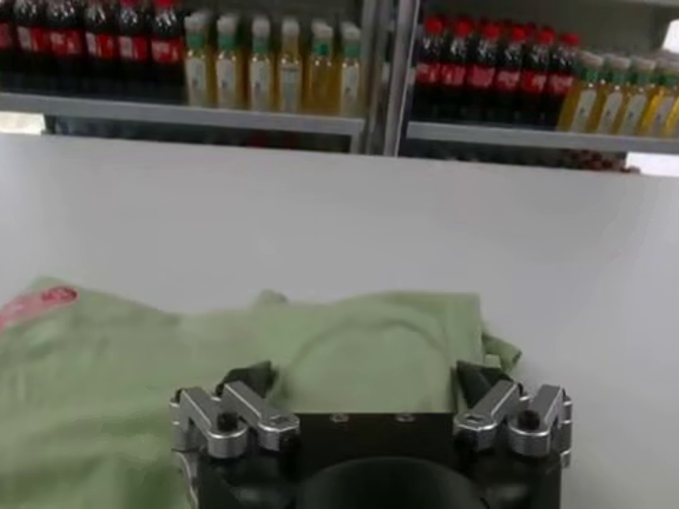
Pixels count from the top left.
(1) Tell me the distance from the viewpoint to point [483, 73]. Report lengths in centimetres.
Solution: 113.2 cm
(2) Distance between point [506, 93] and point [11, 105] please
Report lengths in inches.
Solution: 46.5 in
